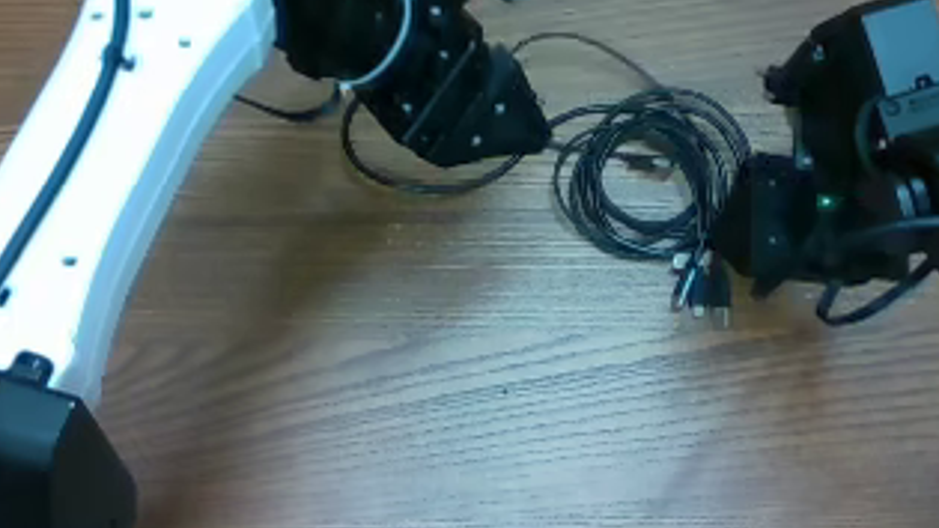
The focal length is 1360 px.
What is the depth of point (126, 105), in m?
0.48
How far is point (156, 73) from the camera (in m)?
0.49
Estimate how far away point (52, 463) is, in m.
0.41
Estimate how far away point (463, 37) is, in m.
0.65
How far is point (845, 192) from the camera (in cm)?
70.0
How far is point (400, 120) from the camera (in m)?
0.66
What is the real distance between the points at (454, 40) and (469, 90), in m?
0.03
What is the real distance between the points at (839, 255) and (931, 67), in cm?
12.4
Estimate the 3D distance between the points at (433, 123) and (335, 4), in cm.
7.6
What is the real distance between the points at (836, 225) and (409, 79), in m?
0.24
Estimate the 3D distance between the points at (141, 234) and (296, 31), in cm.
16.1
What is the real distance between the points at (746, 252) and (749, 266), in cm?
0.8
